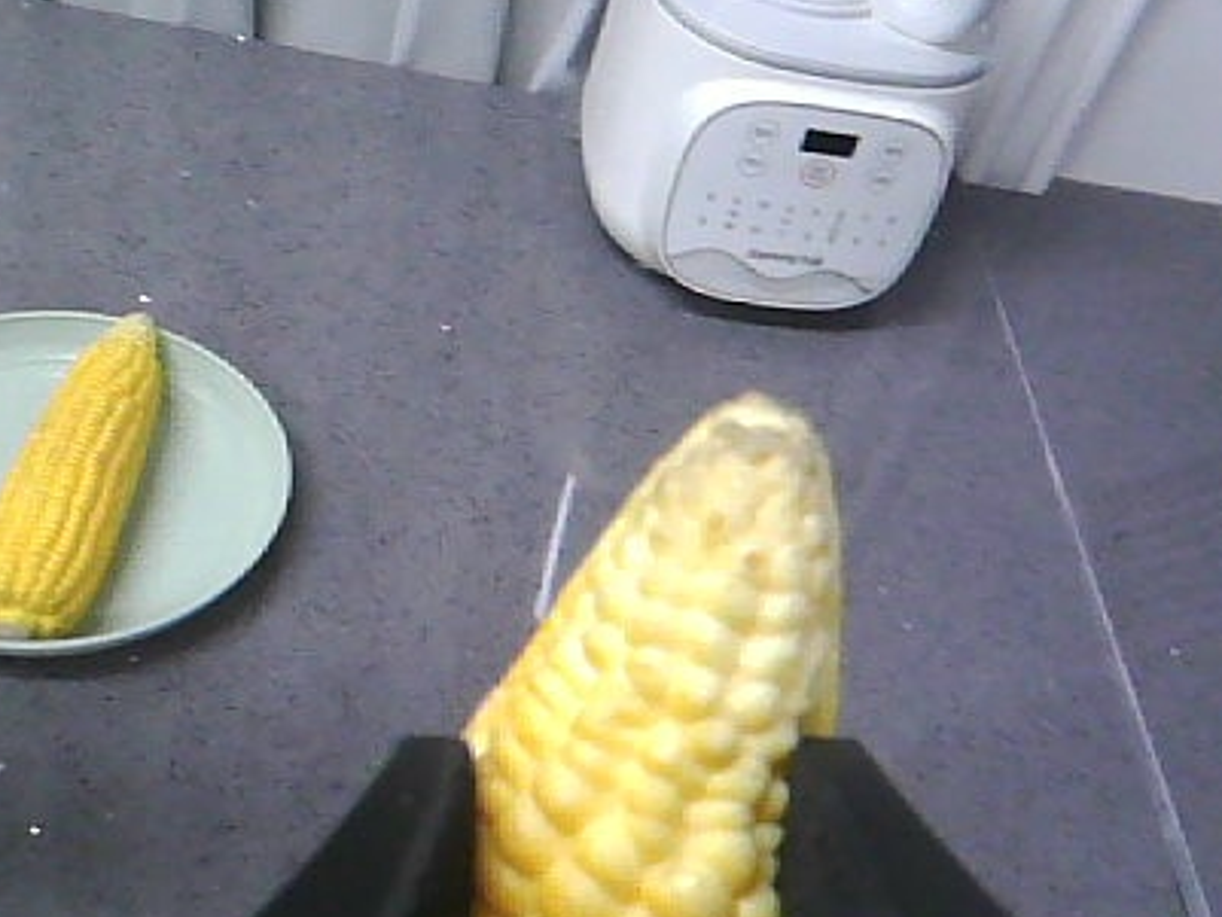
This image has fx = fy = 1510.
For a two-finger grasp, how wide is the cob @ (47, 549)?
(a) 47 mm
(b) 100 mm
a
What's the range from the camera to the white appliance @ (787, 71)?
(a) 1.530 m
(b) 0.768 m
b
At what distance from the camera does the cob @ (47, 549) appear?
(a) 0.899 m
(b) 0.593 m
b
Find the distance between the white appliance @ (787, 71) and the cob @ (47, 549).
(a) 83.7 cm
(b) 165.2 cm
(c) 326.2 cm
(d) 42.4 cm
d
